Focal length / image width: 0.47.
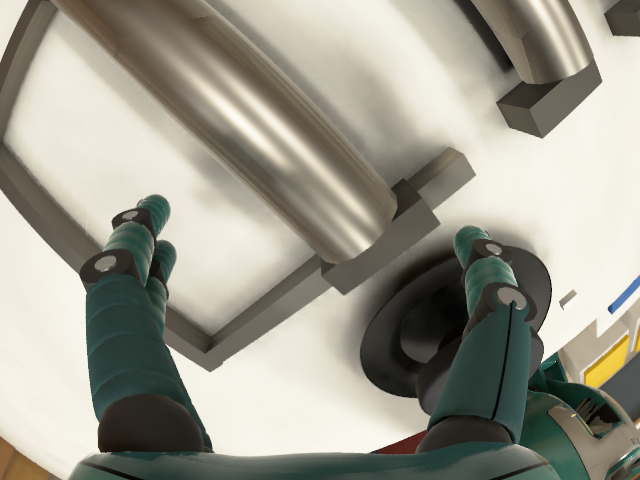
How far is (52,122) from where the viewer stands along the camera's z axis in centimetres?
14.3

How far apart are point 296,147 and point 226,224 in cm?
9.7

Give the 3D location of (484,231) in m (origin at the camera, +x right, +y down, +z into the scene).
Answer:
(0.076, -0.004, 0.123)

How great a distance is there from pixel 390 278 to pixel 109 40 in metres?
0.22

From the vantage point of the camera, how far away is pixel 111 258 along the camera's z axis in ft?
0.23

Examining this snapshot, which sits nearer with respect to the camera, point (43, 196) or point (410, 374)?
point (43, 196)

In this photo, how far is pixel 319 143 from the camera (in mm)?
114

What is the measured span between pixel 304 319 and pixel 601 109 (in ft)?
0.99

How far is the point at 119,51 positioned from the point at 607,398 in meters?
0.85

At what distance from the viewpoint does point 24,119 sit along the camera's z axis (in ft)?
0.45

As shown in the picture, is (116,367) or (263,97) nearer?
(116,367)

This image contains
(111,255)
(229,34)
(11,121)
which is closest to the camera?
(111,255)

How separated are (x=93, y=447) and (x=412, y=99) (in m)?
0.95

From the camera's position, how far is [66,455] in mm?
637

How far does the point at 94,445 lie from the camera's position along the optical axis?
0.47 m

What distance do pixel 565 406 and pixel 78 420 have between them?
979 mm

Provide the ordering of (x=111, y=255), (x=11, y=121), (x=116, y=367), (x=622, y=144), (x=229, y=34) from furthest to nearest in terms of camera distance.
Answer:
(x=622, y=144) → (x=11, y=121) → (x=229, y=34) → (x=111, y=255) → (x=116, y=367)

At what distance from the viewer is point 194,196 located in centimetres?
17.8

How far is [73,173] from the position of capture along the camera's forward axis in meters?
0.16

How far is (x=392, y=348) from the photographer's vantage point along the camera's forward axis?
228 mm

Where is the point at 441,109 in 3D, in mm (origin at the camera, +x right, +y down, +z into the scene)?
(72, -77, 155)

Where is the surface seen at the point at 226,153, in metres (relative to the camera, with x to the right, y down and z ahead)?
(-0.038, -0.035, 0.113)

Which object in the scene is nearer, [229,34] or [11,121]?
[229,34]
